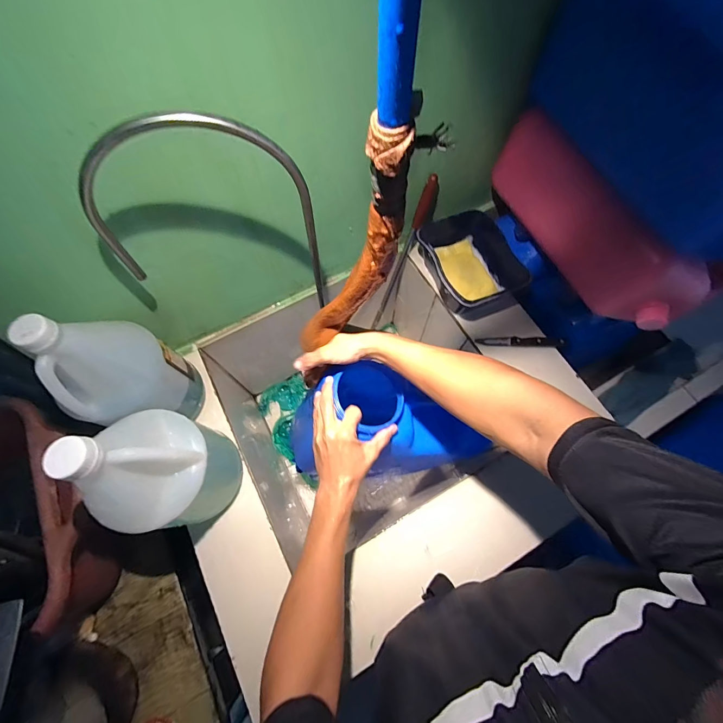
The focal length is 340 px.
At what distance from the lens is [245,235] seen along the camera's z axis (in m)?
0.553

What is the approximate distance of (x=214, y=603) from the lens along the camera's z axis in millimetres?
533

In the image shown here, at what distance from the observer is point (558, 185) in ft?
1.974

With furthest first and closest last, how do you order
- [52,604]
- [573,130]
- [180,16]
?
1. [573,130]
2. [52,604]
3. [180,16]

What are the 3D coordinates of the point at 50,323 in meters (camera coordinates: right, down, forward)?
(-0.349, -0.043, 0.385)

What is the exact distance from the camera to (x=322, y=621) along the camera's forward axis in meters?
0.371

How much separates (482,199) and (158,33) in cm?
63.9

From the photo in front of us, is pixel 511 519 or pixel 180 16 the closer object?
pixel 180 16

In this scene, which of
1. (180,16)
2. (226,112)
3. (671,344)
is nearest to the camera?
(180,16)

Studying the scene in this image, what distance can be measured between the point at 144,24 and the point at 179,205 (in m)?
0.182

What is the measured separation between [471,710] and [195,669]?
0.555 metres

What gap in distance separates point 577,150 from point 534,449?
1.631 ft

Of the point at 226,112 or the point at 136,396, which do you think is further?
the point at 136,396

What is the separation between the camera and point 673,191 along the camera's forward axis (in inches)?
17.54

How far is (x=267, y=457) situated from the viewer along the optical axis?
0.949 meters

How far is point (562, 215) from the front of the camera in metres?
0.626

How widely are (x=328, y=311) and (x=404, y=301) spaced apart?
1.807 ft

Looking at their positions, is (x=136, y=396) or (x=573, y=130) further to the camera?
(x=573, y=130)

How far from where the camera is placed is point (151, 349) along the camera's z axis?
49.0cm

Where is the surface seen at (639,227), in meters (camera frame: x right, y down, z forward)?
(0.414, -0.199, 0.511)

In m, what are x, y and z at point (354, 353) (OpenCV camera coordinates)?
(-0.009, -0.011, 0.476)

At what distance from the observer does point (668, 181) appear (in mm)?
444

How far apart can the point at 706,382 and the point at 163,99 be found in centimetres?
123.9
